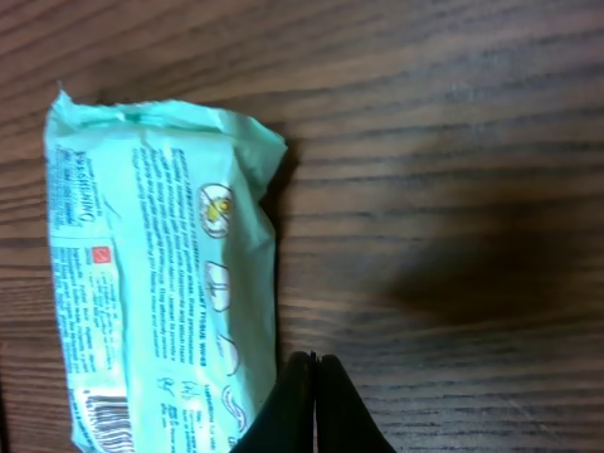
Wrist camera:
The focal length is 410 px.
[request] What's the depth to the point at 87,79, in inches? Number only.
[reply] 5.7
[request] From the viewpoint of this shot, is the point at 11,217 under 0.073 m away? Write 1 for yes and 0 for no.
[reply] 0
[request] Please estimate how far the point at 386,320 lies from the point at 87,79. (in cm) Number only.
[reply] 12.9
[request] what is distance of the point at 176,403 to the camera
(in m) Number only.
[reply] 0.121
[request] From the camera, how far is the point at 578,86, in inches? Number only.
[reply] 3.7
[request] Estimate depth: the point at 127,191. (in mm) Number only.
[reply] 110
